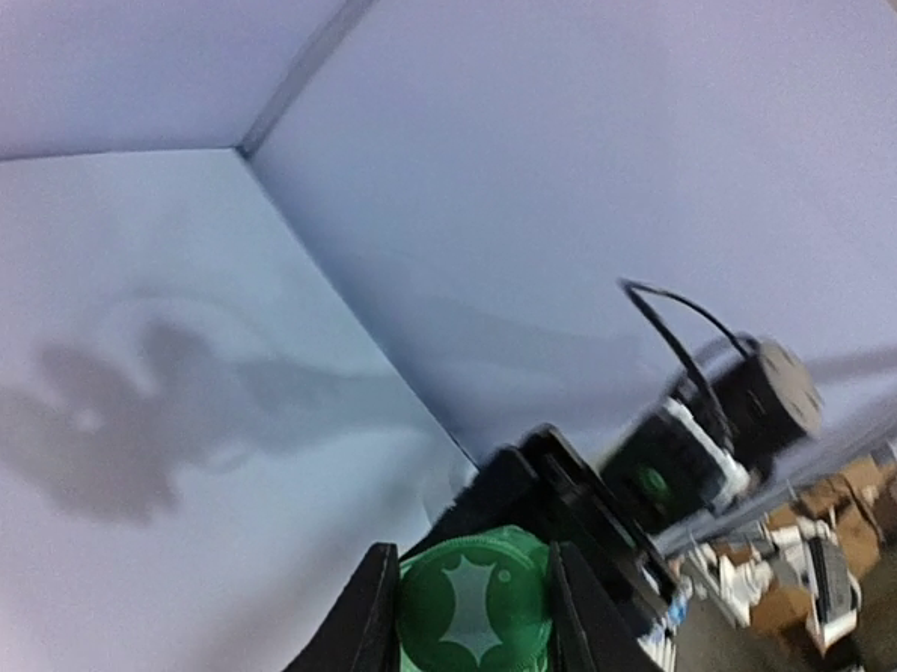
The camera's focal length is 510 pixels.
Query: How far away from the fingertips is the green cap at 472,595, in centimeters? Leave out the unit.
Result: 1.2
